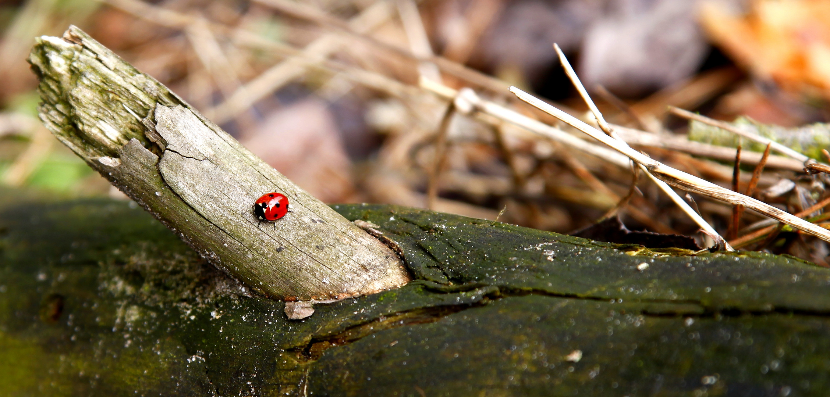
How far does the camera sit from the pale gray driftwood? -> I'd say 10.7 centimetres.
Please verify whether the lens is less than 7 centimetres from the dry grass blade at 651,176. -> no
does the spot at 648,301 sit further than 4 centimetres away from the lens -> yes
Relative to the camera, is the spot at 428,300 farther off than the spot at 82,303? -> no
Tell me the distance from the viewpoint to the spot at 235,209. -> I'd say 10.8 centimetres.
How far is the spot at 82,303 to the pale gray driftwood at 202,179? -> I get 5.0 centimetres.
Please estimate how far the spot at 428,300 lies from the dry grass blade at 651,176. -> That's roughly 6.3 centimetres.
